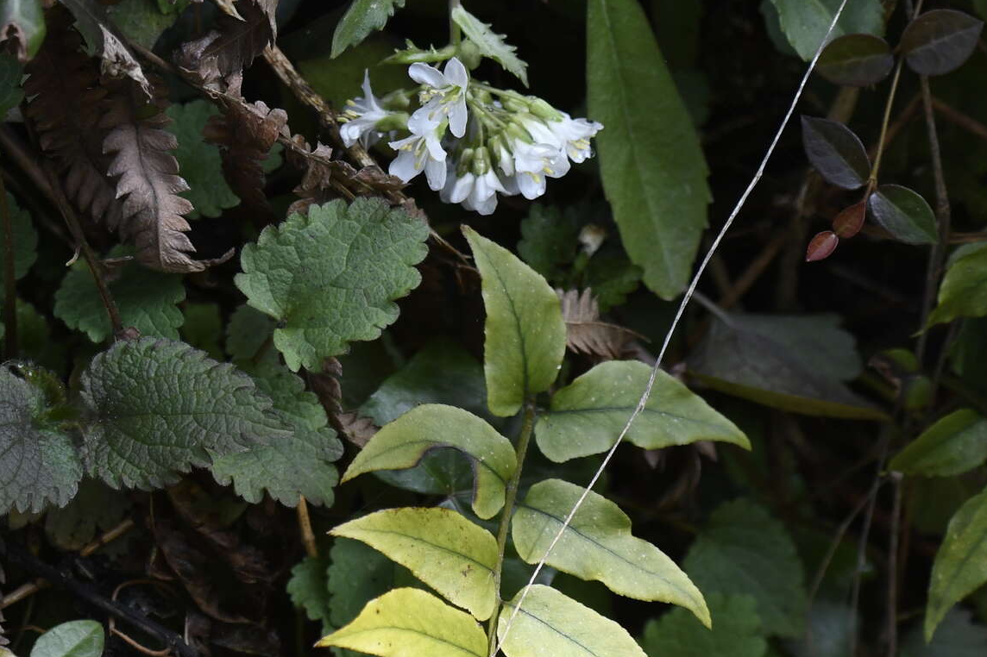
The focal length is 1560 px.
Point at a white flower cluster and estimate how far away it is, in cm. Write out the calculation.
Position in the image: (470, 135)
Opposite edges: (342, 115), (587, 157)
Span in the image = √((587 − 342)² + (157 − 115)²) = 249 px
Real span ≈ 6.3 cm
Distance = focal length × real span / span in the image = 1560 × 6.3 / 249 = 39.5 cm
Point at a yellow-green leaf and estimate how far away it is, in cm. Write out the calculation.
Position in the image: (436, 552)
Opposite edges: (361, 516), (498, 585)
Span in the image = √((498 − 361)² + (585 − 516)²) = 153 px
Real span ≈ 3.6 cm
Distance = focal length × real span / span in the image = 1560 × 3.6 / 153 = 36.7 cm
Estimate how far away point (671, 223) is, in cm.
43.9
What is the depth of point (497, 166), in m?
0.400
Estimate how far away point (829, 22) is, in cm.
43.3
